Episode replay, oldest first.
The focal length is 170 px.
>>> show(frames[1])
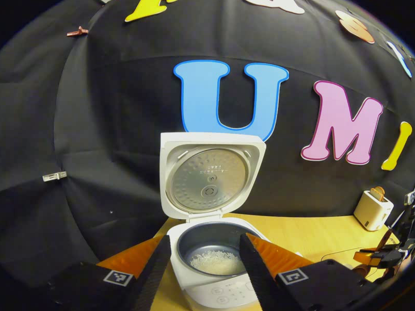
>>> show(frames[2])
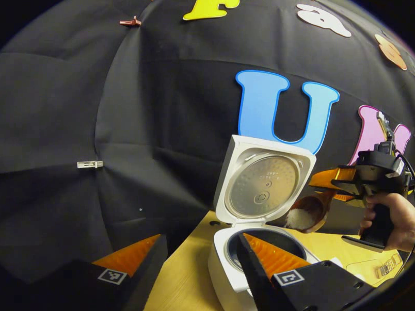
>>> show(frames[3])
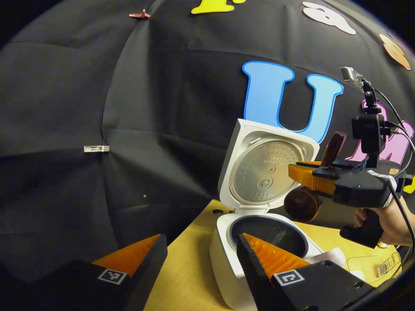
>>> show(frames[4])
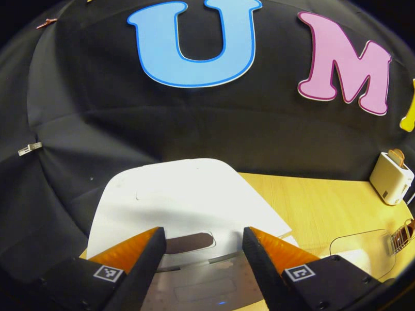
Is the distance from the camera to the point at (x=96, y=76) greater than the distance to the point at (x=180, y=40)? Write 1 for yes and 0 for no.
1
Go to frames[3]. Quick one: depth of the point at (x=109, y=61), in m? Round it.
0.41
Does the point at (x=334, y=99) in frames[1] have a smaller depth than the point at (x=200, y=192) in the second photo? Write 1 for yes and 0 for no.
1
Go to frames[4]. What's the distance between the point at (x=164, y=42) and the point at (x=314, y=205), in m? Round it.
0.63
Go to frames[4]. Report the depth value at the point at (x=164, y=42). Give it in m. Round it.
0.28
